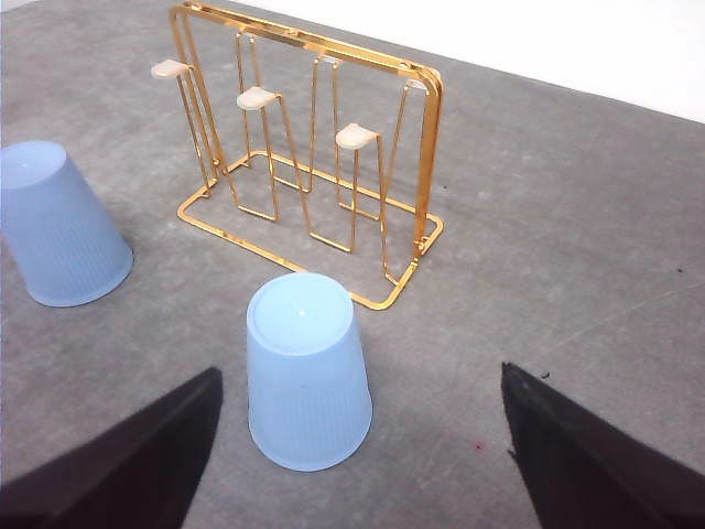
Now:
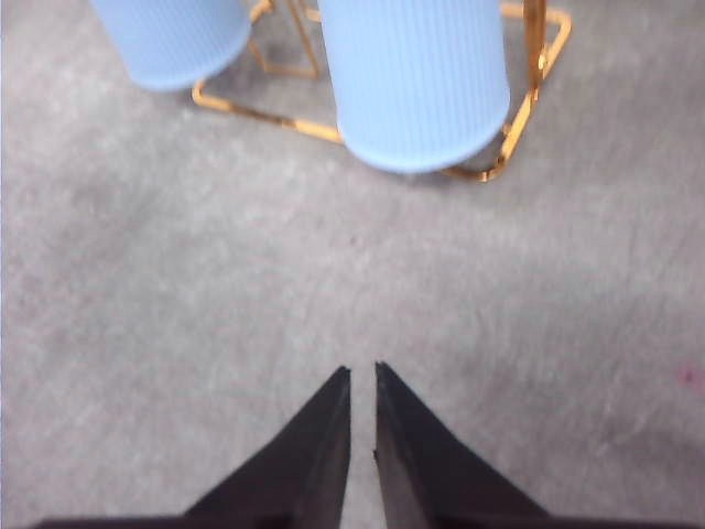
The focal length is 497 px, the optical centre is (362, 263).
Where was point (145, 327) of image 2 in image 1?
[116, 375]
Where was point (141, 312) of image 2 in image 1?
[114, 363]
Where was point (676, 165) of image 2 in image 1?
[489, 323]
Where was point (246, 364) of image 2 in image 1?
hidden
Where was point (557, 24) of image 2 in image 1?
[435, 224]
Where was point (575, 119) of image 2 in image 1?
[437, 284]
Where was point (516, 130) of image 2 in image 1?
[401, 283]
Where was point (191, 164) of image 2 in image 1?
[169, 262]
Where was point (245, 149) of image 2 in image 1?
[214, 259]
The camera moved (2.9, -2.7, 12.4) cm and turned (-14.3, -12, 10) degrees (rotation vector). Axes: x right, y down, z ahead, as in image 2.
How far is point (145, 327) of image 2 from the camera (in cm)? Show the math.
In image 1: (116, 375)
Lens distortion: small
Corrected for the turn = (116, 375) rotated by (14.3, 12, -10) degrees = (250, 274)
Shift in x = 250 - 145 = 105 px
Pixels from centre = 250 - 362 = -112 px
Depth = (focal length × move right - pixels from centre × move ahead) / shift = (497 × 2.9 - (-112) × 12.4) / 105 = (1441.3 - (-1388.8)) / 105 = 2830.1 / 105 = 27.0 cm
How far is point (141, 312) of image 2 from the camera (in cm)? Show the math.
In image 1: (114, 363)
Lens distortion: small
Corrected for the turn = (114, 363) rotated by (14.3, 12, -10) degrees = (246, 264)
Shift in x = 246 - 141 = 105 px
Pixels from centre = 246 - 362 = -116 px
Depth = (focal length × move right - pixels from centre × move ahead) / shift = (497 × 2.9 - (-116) × 12.4) / 105 = (1441.3 - (-1438.4)) / 105 = 2879.7 / 105 = 27.4 cm
